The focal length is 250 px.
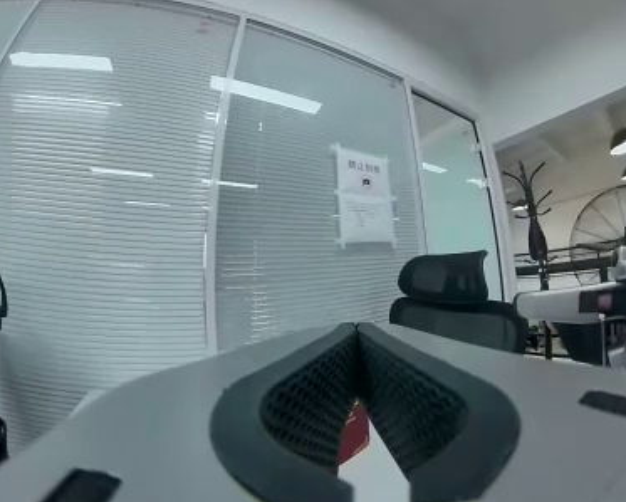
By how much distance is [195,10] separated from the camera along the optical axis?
846 mm

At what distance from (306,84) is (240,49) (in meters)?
0.359

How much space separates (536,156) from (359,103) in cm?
259.0

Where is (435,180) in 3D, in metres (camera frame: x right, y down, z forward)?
(0.781, -0.435, 1.444)

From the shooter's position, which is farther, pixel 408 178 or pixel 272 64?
pixel 408 178

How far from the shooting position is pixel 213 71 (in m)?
0.897

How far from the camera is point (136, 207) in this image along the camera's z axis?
792mm

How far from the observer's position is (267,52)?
99.2cm

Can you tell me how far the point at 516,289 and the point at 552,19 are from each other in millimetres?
2460

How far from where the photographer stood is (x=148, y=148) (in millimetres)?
806

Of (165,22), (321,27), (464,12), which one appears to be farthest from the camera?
(464,12)

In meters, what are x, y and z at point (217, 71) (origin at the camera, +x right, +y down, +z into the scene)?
(-0.444, -0.746, 0.903)

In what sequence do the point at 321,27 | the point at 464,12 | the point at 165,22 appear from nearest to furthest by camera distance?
the point at 165,22 < the point at 321,27 < the point at 464,12

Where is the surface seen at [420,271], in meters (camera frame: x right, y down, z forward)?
(0.355, 0.077, 0.806)

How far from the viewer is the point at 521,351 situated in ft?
1.572

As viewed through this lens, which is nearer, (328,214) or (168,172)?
(168,172)

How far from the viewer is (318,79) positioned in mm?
1100

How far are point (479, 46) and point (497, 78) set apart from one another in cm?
50.3

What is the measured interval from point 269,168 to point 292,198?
0.155m

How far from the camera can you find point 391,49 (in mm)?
1347

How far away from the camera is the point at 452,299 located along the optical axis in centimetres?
68.1

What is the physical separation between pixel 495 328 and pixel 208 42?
5.008ft
